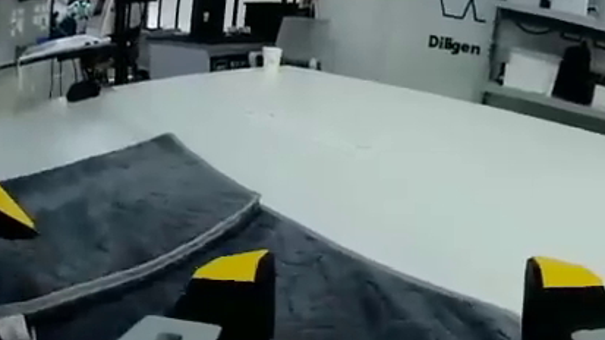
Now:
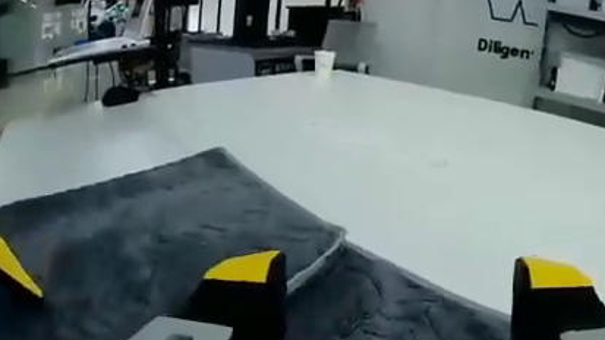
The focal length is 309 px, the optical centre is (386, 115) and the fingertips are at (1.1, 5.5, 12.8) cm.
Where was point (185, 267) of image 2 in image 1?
[137, 225]
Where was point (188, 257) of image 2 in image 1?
[140, 217]
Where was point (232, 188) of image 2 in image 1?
[177, 166]
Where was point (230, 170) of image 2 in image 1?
[177, 153]
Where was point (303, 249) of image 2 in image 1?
[230, 210]
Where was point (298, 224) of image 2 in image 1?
[228, 192]
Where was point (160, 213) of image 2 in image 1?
[117, 186]
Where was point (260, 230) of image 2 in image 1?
[197, 196]
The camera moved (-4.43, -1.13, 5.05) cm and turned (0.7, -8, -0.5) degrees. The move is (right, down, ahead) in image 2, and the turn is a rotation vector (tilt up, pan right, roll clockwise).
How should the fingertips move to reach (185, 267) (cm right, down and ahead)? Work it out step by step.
Same point in image 1: (137, 225)
Lens distortion: too large to triangulate
Depth by eye ≈ 15.5 cm
Right of the camera ≈ -13.4 cm
Down from the camera ≈ 10.1 cm
From the fingertips = (right, down, depth) - fingertips = (-13.4, 10.1, 15.5) - (1.1, 5.5, 12.8) = (-14.5, 4.6, 2.7) cm
If I closed now, would that point be between the fingertips? no
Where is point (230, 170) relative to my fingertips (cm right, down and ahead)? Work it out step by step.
Same point in image 1: (177, 153)
Lens distortion: noticeable, but triangulation still works here
Corrected for the turn = (177, 153) rotated by (-0.7, 8, 0.5) degrees = (234, 152)
Disparity in y = 152 - 170 = -18 px
Pixels from centre = 152 - 115 = 37 px
Depth = (focal length * move down - pixels from centre * move ahead) / disparity = (309 * (-1.13) - 37 * 5.05) / (-18) = (-349.17 - 186.85) / (-18) = -536.02 / (-18) = 29.8 cm
Right of the camera ≈ -16.8 cm
Down from the camera ≈ 5.9 cm
From the fingertips = (right, down, depth) - fingertips = (-16.8, 5.9, 29.8) - (1.1, 5.5, 12.8) = (-17.9, 0.4, 17.0) cm
If I closed now, would that point be between the fingertips? no
